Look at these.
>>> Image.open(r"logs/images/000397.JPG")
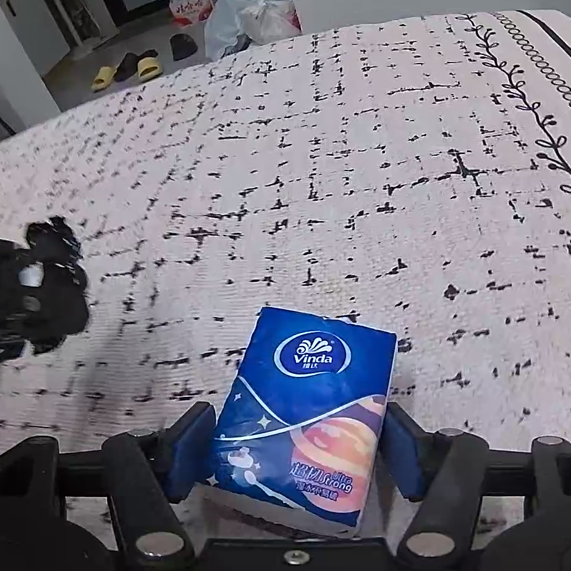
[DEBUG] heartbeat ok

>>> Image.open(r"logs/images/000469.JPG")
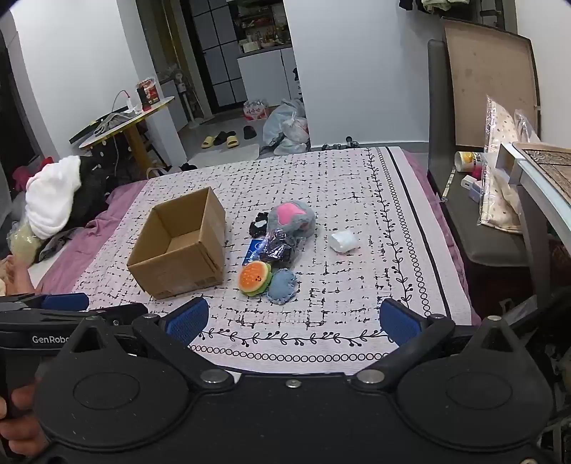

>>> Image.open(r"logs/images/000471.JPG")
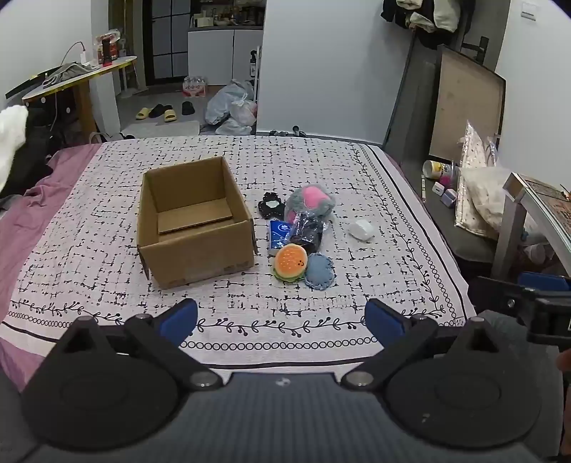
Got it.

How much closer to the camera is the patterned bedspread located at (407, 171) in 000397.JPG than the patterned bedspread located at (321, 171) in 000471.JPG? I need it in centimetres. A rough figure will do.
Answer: 40 cm
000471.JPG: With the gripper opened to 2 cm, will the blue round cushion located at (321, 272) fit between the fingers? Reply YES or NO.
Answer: NO
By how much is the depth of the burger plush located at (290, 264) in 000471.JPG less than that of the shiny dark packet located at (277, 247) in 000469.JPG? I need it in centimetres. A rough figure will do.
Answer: 6 cm
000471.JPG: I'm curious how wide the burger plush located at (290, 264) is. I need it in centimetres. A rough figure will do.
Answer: approx. 5 cm
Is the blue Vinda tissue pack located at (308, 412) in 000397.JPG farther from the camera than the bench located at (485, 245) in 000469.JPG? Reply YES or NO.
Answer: NO
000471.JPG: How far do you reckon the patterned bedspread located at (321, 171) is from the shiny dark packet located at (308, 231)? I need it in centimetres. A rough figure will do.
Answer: approx. 27 cm
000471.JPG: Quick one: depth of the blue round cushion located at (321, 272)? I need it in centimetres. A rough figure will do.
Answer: approx. 41 cm
